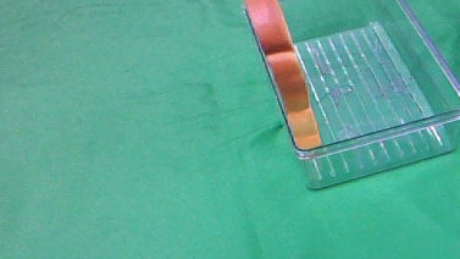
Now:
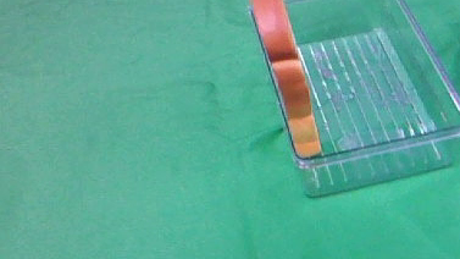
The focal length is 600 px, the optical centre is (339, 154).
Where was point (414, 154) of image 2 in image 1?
[415, 141]
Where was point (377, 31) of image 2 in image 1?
[373, 24]
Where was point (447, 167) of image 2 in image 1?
[450, 153]
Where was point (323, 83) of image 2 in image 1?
[321, 78]
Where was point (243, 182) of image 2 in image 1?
[245, 179]
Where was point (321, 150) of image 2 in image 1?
[321, 142]
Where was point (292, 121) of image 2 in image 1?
[290, 115]
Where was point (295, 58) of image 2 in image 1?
[290, 50]
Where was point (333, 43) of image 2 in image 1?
[329, 39]
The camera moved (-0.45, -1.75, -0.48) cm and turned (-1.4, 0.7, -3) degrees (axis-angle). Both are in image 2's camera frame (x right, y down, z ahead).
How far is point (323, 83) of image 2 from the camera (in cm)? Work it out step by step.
In image 1: (321, 78)
Lens distortion: small
Without the rotation = (321, 78) rotated by (1.4, -0.7, 3) degrees = (318, 62)
Disparity in y = 62 - 83 = -21 px
Pixels from centre = 62 - 154 = -92 px
Depth = (focal length * move down - pixels from centre * move ahead) / disparity = (600 * (-1.75) - (-92) * (-0.48)) / (-21) = (-1050 - 44.16) / (-21) = -1094.16 / (-21) = 52.1 cm
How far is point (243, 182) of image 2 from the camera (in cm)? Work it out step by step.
In image 1: (245, 179)
Lens distortion: small
Without the rotation = (245, 179) rotated by (1.4, -0.7, 3) degrees = (237, 159)
Disparity in y = 159 - 182 = -23 px
Pixels from centre = 159 - 154 = 5 px
Depth = (focal length * move down - pixels from centre * move ahead) / disparity = (600 * (-1.75) - 5 * (-0.48)) / (-23) = (-1050 - (-2.4)) / (-23) = -1047.6 / (-23) = 45.5 cm
